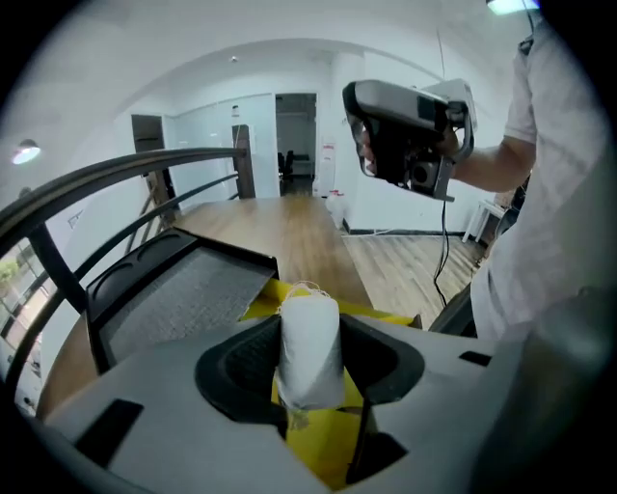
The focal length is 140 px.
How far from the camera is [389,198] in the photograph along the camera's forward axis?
1.923m

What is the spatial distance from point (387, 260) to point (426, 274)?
49.6 centimetres

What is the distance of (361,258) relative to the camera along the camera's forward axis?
5.578 feet

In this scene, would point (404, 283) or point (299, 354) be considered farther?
point (404, 283)

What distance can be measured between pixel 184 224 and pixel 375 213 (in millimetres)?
2187

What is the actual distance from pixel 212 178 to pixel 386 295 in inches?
171.05

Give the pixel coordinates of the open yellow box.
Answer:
[333,450]

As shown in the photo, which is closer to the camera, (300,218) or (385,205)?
(300,218)

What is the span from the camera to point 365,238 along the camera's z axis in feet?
6.782

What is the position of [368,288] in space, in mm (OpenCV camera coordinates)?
(558, 407, 1303)

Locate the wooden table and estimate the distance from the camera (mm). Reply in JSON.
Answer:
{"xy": [289, 232], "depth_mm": 386}

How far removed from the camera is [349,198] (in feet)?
7.107

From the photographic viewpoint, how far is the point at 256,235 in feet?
1.221

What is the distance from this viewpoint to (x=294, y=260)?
0.943ft

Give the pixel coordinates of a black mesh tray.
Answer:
(184,289)

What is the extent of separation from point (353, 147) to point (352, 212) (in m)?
1.034

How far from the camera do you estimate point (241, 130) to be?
140.1cm

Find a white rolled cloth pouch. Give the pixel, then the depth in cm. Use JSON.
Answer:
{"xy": [309, 361], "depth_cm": 7.0}

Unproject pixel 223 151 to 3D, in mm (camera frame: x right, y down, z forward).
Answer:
(-645, -702, 882)

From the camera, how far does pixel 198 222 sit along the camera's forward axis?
1.520 ft

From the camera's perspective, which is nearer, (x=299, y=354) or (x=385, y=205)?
(x=299, y=354)
